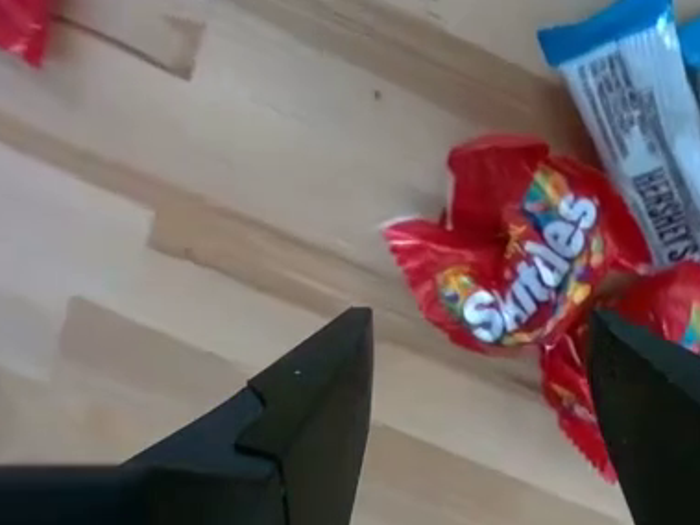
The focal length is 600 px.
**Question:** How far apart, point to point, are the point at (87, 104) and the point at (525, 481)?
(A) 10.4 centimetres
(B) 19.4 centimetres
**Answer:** B

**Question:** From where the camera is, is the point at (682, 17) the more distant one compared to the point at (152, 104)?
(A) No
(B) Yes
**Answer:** A

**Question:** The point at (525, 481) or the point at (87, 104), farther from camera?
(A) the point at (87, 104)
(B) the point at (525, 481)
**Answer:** B

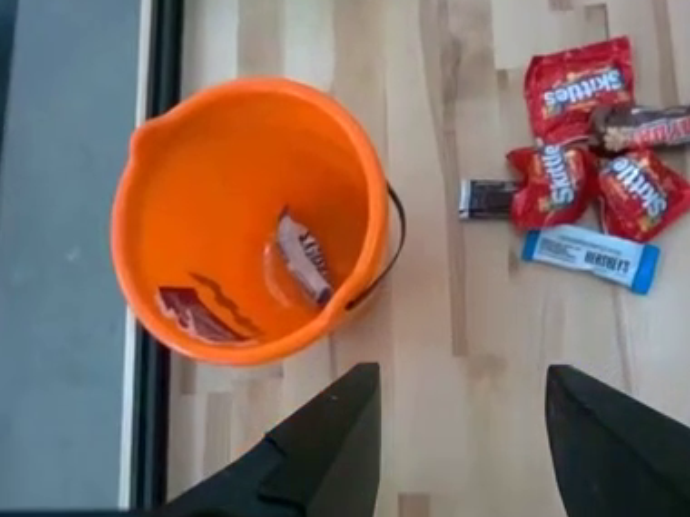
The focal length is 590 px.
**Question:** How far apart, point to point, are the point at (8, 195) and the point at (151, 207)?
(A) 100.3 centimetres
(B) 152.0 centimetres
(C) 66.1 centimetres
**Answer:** B

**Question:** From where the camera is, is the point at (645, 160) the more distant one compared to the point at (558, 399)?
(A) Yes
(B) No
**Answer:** A

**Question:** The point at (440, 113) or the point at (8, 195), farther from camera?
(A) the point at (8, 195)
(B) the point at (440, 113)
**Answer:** A

